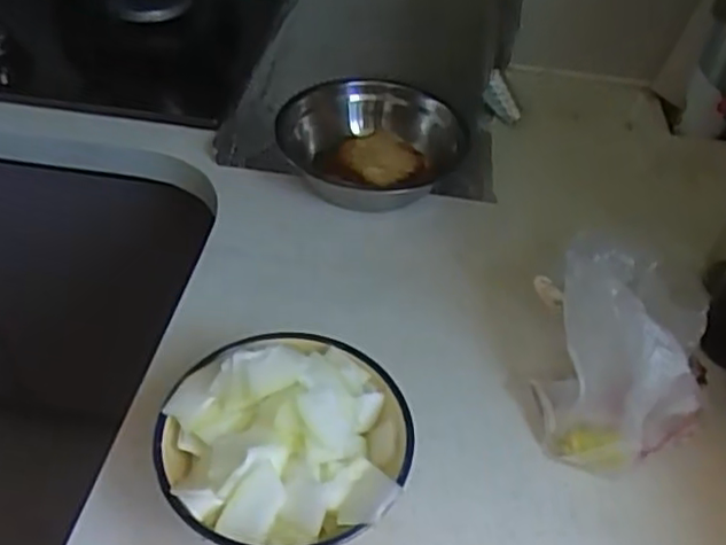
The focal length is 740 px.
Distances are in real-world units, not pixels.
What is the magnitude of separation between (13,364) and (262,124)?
75.0 cm

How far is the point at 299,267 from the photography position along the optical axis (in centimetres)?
73.6

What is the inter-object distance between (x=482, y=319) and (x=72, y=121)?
1.863ft

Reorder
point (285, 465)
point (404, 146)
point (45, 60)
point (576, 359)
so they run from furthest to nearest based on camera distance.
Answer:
point (45, 60)
point (404, 146)
point (576, 359)
point (285, 465)

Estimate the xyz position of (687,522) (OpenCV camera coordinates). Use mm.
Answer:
(245, 188, 558)

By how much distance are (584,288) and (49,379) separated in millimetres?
1120

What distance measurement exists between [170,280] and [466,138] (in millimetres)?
532

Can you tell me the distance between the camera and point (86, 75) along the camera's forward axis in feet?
3.662

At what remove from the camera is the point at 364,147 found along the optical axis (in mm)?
845

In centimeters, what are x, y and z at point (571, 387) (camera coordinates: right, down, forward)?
(17.4, 9.5, 61.5)

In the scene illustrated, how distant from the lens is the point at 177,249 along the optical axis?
1.034 meters

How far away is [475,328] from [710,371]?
20.7cm

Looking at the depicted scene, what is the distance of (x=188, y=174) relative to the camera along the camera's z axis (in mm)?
862

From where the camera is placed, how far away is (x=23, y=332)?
1289 millimetres

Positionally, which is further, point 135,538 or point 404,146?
point 404,146

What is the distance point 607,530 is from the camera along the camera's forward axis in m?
0.553

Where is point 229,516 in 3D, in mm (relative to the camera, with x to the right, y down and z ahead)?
(-85, 156, 478)

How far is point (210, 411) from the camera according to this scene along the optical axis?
1.729 feet

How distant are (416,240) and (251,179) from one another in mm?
208

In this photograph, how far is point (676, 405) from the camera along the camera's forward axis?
546mm

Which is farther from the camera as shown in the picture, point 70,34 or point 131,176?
point 70,34

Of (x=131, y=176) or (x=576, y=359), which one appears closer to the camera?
(x=576, y=359)

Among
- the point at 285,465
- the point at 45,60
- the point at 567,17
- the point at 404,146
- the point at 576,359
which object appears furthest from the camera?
the point at 45,60
